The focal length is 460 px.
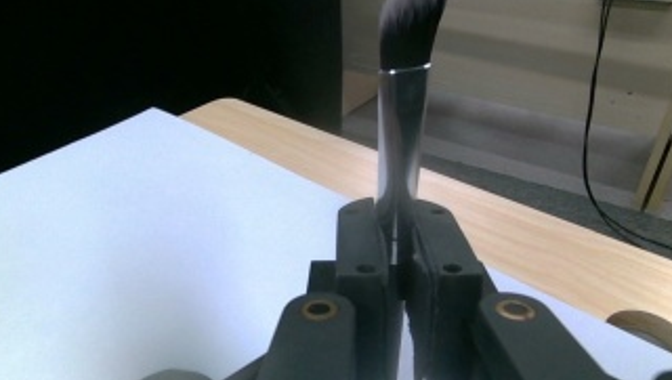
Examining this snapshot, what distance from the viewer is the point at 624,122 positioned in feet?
3.995

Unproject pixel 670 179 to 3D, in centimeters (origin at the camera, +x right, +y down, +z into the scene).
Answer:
(97.3, -3.1, 128.4)

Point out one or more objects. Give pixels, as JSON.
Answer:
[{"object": "brush", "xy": [406, 95]}]

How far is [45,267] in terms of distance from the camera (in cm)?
34.3

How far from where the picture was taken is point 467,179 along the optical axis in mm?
1606

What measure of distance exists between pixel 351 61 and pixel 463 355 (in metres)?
1.717

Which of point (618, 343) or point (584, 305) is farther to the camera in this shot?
point (584, 305)

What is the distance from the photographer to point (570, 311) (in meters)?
0.265

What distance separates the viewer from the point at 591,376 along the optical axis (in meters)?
0.052

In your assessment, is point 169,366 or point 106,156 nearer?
point 169,366

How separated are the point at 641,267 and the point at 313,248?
0.234 metres

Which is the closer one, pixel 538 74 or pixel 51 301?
pixel 51 301

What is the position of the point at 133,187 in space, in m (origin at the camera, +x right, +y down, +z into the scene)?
(-0.185, -0.002, 0.423)

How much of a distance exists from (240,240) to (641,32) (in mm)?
1178

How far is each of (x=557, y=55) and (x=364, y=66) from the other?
68.3cm

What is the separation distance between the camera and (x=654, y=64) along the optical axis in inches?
43.54

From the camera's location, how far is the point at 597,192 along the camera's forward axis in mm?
1441

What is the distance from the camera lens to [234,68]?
3.579 ft
